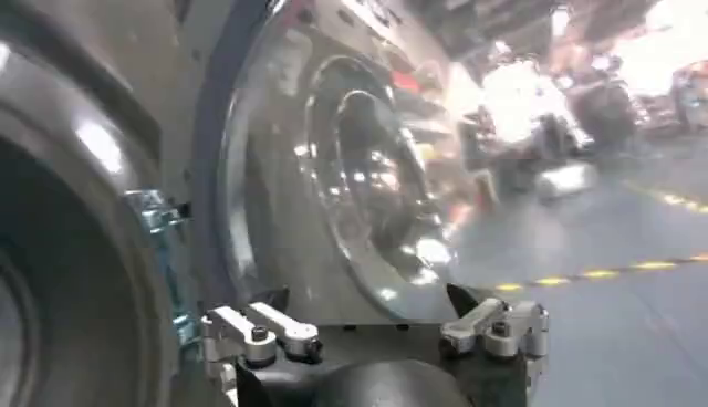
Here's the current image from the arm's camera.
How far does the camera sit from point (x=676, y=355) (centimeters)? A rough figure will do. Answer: 91 centimeters
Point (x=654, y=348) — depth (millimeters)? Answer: 958 millimeters
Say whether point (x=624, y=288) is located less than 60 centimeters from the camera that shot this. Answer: no
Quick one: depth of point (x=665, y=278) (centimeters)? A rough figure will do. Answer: 134 centimeters
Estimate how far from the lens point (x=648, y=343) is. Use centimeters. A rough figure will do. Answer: 99 centimeters
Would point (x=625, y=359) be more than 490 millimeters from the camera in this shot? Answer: yes
